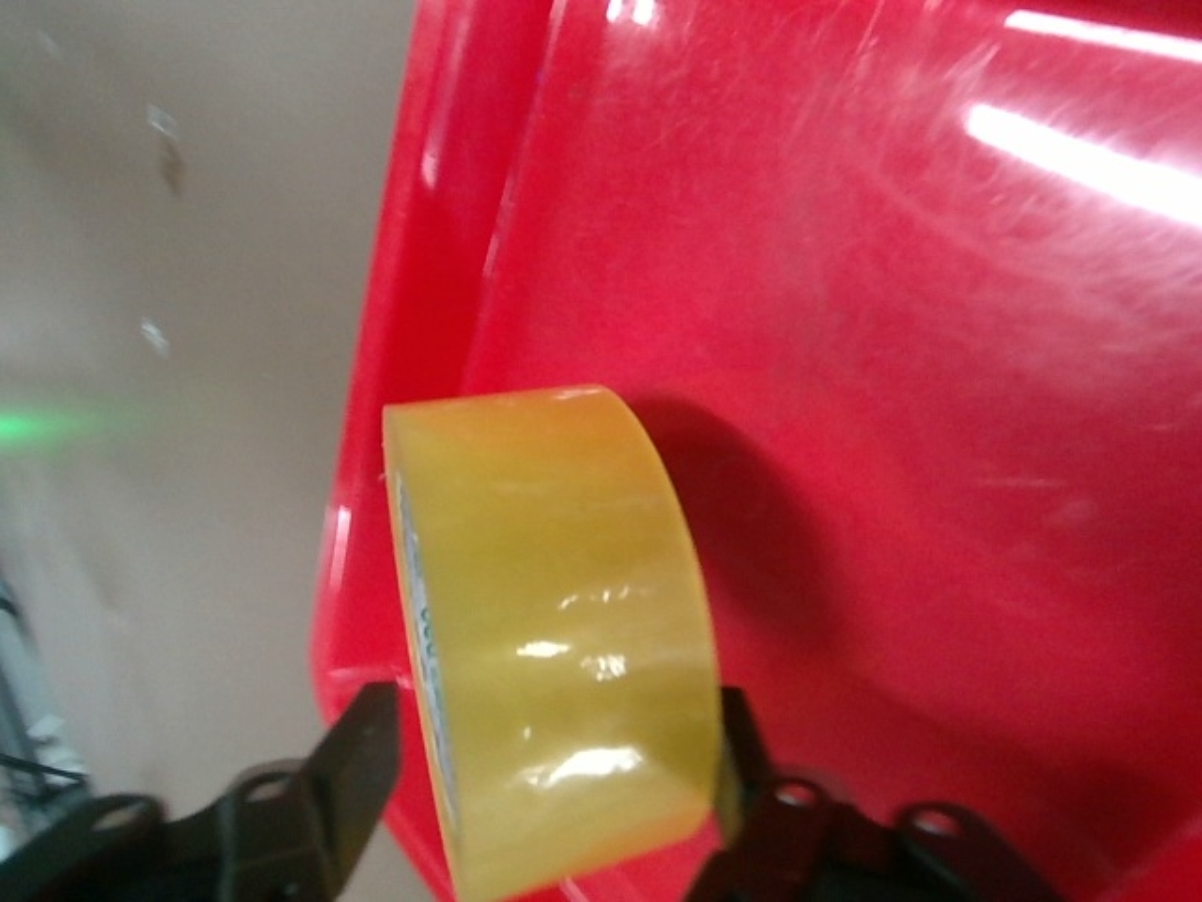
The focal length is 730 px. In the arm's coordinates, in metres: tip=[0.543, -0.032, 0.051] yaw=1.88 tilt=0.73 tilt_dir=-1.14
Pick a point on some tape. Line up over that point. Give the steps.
Tape: pixel (560, 637)
Where the gripper would land: (557, 718)
Offset right in the image ≈ 0.023 m
Offset up in the image ≈ 0.033 m
Image right, in the arm's axes = (cos(yaw), sin(yaw)) = (cos(1.88), sin(1.88)) = (-0.304, 0.953)
Image up, in the arm's axes = (-sin(yaw), cos(yaw)) = (-0.953, -0.304)
Move = offset right × image right + offset up × image up = 0.023 × (-0.304, 0.953) + 0.033 × (-0.953, -0.304) = (-0.038, 0.012) m
Target = tip + move = (0.543, -0.032) + (-0.038, 0.012) = (0.505, -0.020) m
Length of the move = √((-0.038)² + 0.012²) = 0.040 m
Lined up already (within 0.02 m)? 0.040 ≥ 0.02, so no
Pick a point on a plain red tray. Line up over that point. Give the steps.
Plain red tray: pixel (874, 248)
Where the gripper would land: (557, 718)
Offset right in the image ≈ 0.045 m
Offset up in the image ≈ 0.102 m
Image right, in the arm's axes = (cos(yaw), sin(yaw)) = (cos(1.88), sin(1.88)) = (-0.304, 0.953)
Image up, in the arm's axes = (-sin(yaw), cos(yaw)) = (-0.953, -0.304)
Move = offset right × image right + offset up × image up = 0.045 × (-0.304, 0.953) + 0.102 × (-0.953, -0.304) = (-0.111, 0.012) m
Target = tip + move = (0.543, -0.032) + (-0.111, 0.012) = (0.432, -0.020) m
Length of the move = √((-0.111)² + 0.012²) = 0.112 m
Lined up already (within 0.02 m)? 0.112 ≥ 0.02, so no
